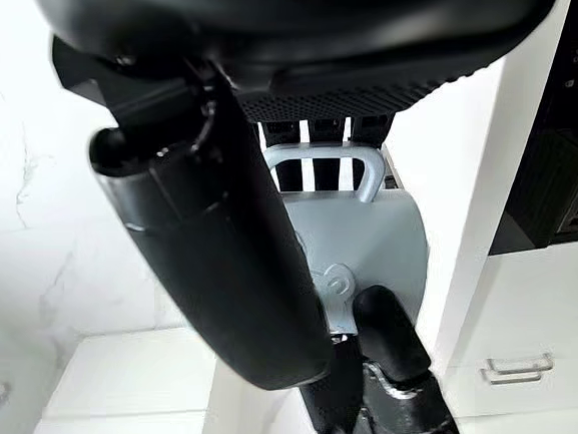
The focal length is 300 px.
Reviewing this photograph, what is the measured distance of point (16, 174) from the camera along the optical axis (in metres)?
0.83

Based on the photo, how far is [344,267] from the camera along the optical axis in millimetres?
120

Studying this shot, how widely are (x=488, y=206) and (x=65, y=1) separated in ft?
1.22

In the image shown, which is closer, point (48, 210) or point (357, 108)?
point (357, 108)

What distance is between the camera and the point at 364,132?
0.393ft

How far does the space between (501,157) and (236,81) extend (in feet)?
1.01

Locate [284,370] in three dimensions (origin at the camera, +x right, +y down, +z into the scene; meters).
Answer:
(-0.001, 0.044, 0.085)

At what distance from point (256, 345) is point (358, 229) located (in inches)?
2.53

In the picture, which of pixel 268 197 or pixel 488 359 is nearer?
pixel 268 197

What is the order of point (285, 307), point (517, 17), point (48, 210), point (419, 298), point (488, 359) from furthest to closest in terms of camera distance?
point (48, 210) > point (488, 359) > point (419, 298) > point (285, 307) > point (517, 17)

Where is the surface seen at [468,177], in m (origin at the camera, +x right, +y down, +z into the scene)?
(0.180, -0.039, 0.300)

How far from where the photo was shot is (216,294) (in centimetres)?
6.7

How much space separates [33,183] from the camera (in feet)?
2.78

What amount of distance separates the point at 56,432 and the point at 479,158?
4.645 ft

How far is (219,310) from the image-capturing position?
0.07 m

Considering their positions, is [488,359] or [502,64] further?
[488,359]

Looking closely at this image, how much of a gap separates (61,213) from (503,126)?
107.0 centimetres

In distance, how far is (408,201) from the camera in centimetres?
12.4

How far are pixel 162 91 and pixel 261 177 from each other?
2.4cm

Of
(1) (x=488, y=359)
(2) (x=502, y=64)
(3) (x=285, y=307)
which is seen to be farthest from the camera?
(1) (x=488, y=359)

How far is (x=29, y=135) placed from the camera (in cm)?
77.3

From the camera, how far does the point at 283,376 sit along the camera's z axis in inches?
3.40

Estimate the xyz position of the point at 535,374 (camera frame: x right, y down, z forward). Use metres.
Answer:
(0.550, 0.351, 0.649)
